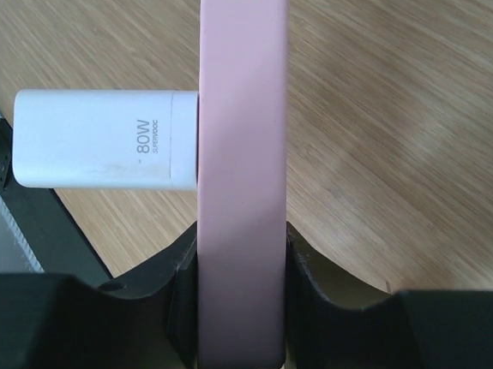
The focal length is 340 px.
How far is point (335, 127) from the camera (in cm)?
21.6
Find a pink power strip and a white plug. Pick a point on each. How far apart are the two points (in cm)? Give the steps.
Pink power strip: pixel (242, 180), depth ~ 10.0 cm
White plug: pixel (80, 139), depth ~ 9.9 cm
Difference across the image ~ 4.9 cm
Depth difference = 10.0 - 9.9 = 0.1 cm
Straight-line distance = sqrt(difference across the image**2 + depth difference**2) = sqrt(4.9**2 + 0.1**2) = 4.9 cm
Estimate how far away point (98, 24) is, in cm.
33.8
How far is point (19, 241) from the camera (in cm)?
48.5
